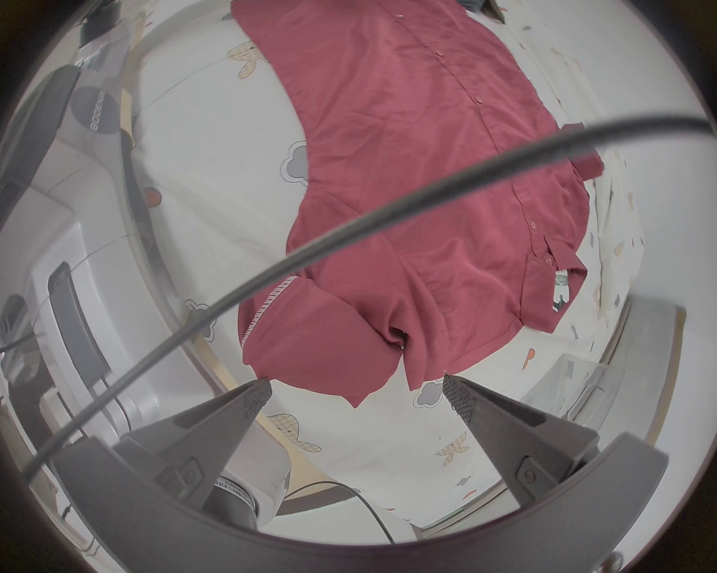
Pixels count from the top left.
In this photo, of the spot at pixel (418, 427) and the spot at pixel (381, 323), the one closer to the camera is the spot at pixel (381, 323).
Between the spot at pixel (298, 451) and the spot at pixel (408, 462), the one closer to the camera is the spot at pixel (298, 451).
In camera coordinates, the spot at pixel (336, 453) has a depth of 0.198 metres.
The range from the camera to the spot at pixel (505, 206) is 0.186 metres.
